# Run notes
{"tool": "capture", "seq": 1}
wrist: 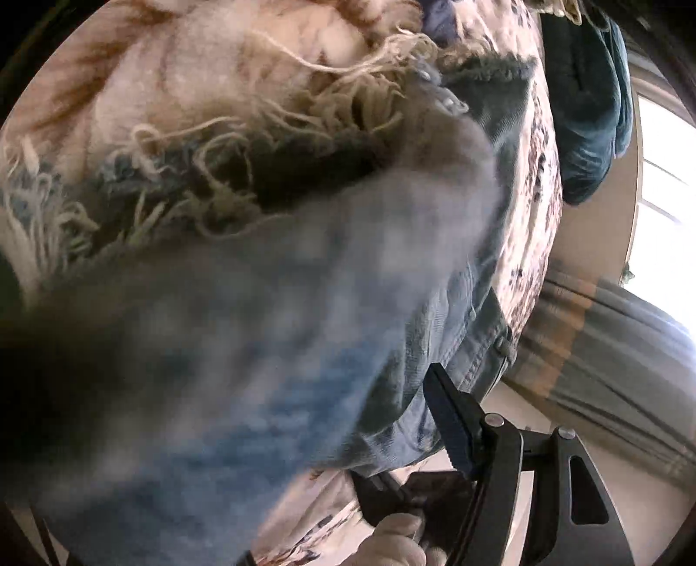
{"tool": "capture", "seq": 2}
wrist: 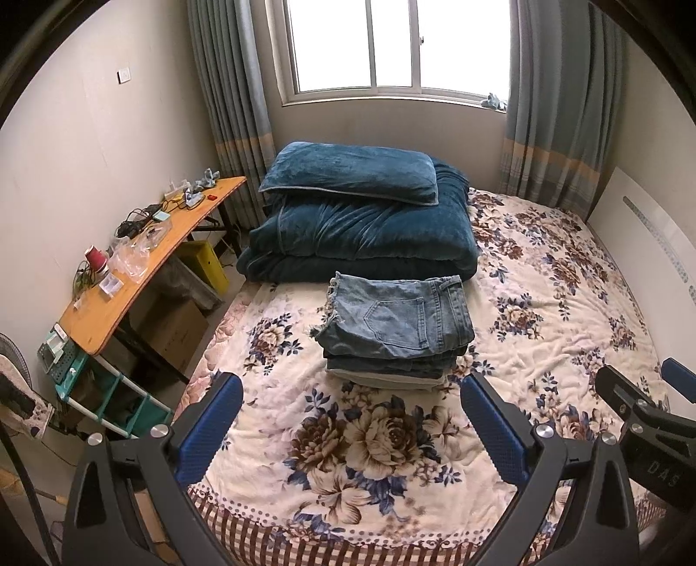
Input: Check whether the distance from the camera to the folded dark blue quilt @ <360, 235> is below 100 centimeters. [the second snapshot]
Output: Yes.
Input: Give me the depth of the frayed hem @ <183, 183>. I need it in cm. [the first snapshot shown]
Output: Somewhere near 7.1 centimeters.
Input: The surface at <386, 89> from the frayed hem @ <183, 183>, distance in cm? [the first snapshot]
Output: I get 9.7 centimeters.
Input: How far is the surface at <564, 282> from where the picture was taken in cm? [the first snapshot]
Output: Approximately 107.7 centimeters.
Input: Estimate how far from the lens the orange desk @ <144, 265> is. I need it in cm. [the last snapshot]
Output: 80.6 centimeters from the camera.
